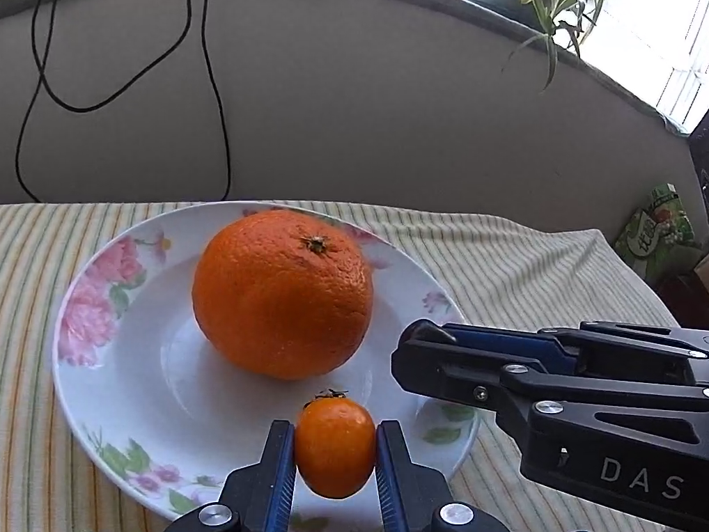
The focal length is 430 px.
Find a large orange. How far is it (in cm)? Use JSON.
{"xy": [281, 293], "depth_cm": 14.8}
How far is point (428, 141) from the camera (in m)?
0.50
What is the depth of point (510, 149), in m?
0.53
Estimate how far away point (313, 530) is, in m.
0.12
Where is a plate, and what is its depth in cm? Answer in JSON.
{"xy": [113, 376], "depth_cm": 14.6}
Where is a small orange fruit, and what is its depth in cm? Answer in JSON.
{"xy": [334, 450], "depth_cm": 11.0}
